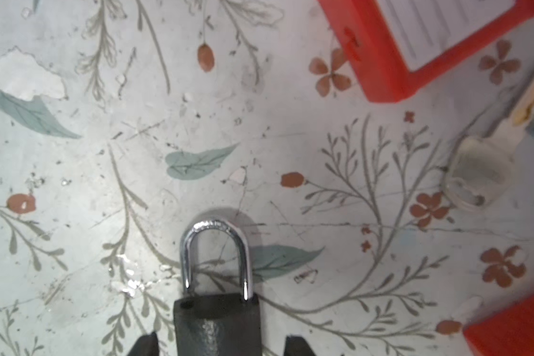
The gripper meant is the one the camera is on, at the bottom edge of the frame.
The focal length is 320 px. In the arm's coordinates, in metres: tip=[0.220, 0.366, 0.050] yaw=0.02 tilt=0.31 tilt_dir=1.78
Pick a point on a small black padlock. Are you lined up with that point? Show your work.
Small black padlock: pixel (217, 322)
Where the gripper would land: (222, 315)
Offset right in the image: about -0.002 m
Offset up in the image: about -0.002 m
Image right, in the arm's axes = (cos(yaw), sin(yaw)) = (cos(0.02), sin(0.02)) = (1.000, 0.020)
Image up, in the arm's axes = (-sin(yaw), cos(yaw)) = (-0.020, 1.000)
Move = offset right * image right + offset up * image up = -0.002 * (1.000, 0.020) + (-0.002) * (-0.020, 1.000) = (-0.002, -0.002) m
Goal = tip + move = (0.220, 0.366) + (-0.002, -0.002) = (0.218, 0.364) m
Distance to move = sqrt((-0.002)^2 + (-0.002)^2) = 0.003 m
Lined up (within 0.02 m)? 0.003 < 0.02, so yes
